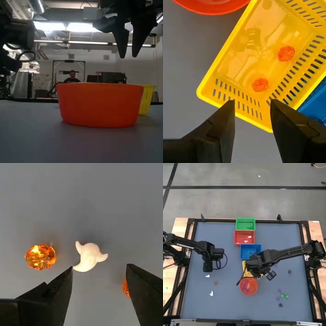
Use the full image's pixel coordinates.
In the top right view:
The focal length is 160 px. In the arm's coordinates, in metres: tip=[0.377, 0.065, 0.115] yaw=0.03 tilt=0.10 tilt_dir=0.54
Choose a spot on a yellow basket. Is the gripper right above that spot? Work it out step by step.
Yellow basket: pixel (242, 54)
Where the gripper would land: (237, 71)
Offset right in the image ≈ 0.007 m
Offset up in the image ≈ 0.024 m
Image right, in the arm's axes = (cos(yaw), sin(yaw)) = (cos(0.03), sin(0.03)) = (1.000, 0.030)
Image up, in the arm's axes = (-sin(yaw), cos(yaw)) = (-0.030, 1.000)
Move = offset right * image right + offset up * image up = 0.007 * (1.000, 0.030) + 0.024 * (-0.030, 1.000) = (0.006, 0.024) m
New position = tip + move = (0.377, 0.065) + (0.006, 0.024) = (0.383, 0.089) m
Distance to move = sqrt(0.006^2 + 0.024^2) = 0.025 m
Lined up (within 0.02 m)? 0.025 >= 0.02, so no
